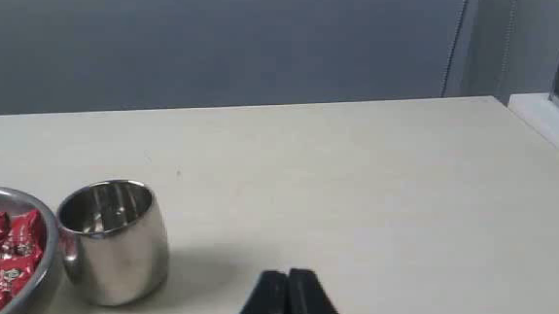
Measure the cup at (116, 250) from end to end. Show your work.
Physical size ≈ 9.4 cm
Endpoints: (102, 181), (127, 303)
Size in pixels = √((127 − 102)² + (303 − 181)²) = 125 px
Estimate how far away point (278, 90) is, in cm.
95.5
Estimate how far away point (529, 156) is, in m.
0.561
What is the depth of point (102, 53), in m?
0.870
